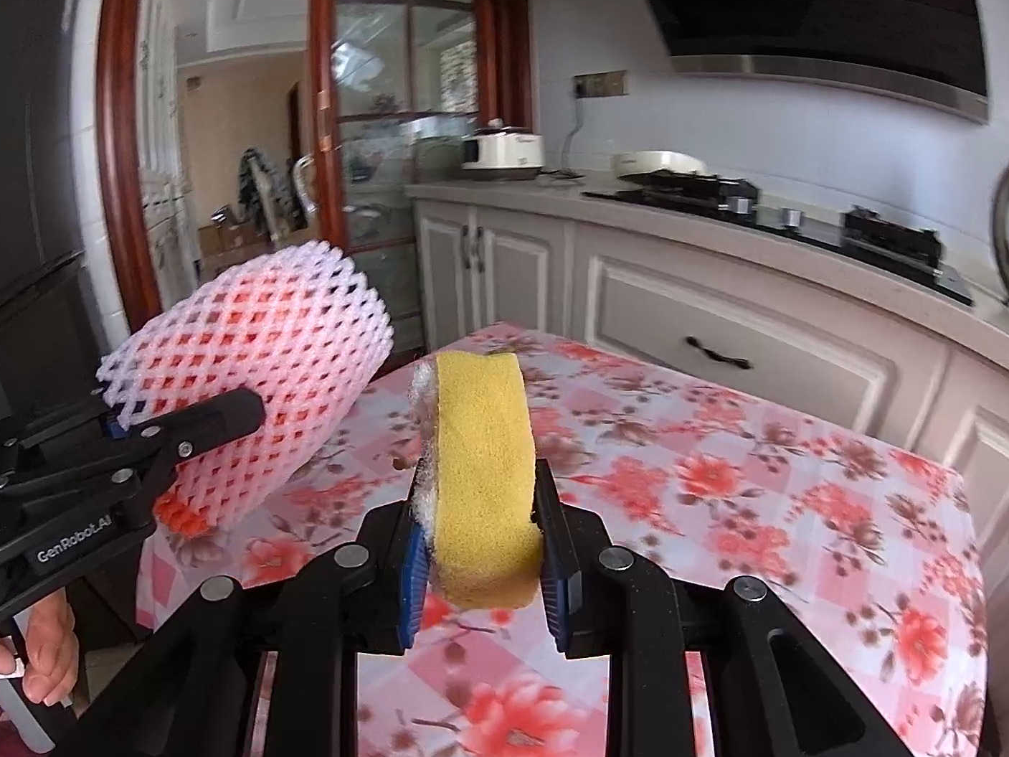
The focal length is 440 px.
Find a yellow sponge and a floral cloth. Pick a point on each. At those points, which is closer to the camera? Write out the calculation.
Yellow sponge: pixel (486, 541), depth: about 9.1 cm
Floral cloth: pixel (710, 479), depth: about 38.7 cm
Comparison: 9.1 < 38.7
Closer to the camera: yellow sponge
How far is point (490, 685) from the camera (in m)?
0.23
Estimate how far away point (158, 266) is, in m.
1.53
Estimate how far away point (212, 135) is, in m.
4.20
